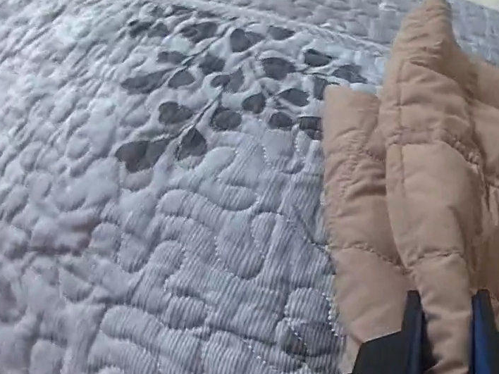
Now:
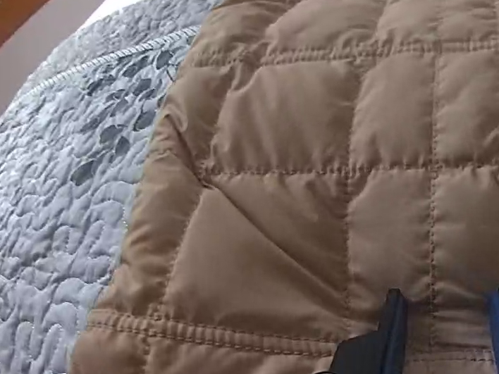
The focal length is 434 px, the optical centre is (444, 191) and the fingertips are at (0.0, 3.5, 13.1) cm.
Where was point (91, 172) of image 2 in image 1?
[148, 158]
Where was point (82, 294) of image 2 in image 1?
[164, 341]
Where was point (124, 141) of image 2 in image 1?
[197, 137]
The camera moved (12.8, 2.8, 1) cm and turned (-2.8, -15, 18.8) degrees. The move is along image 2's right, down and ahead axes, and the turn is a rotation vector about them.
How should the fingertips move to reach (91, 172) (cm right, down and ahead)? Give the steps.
In image 1: (148, 158)
Lens distortion: too large to triangulate
Depth by eye ≈ 20.9 cm
Right of the camera ≈ -22.6 cm
Down from the camera ≈ -1.2 cm
Offset = (right, down, depth) − fingertips = (-22.6, -1.2, 20.9) − (0.0, 3.5, 13.1) = (-22.6, -4.7, 7.8) cm
If I closed now, would that point be between the fingertips? no
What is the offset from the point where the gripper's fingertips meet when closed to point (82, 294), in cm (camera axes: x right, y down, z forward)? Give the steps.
In image 1: (164, 341)
Lens distortion: too large to triangulate
Depth by eye ≈ 15.2 cm
Right of the camera ≈ -17.8 cm
Down from the camera ≈ 5.1 cm
Offset = (right, down, depth) − fingertips = (-17.8, 5.1, 15.2) − (0.0, 3.5, 13.1) = (-17.8, 1.6, 2.1) cm
If I closed now, would that point be between the fingertips? no
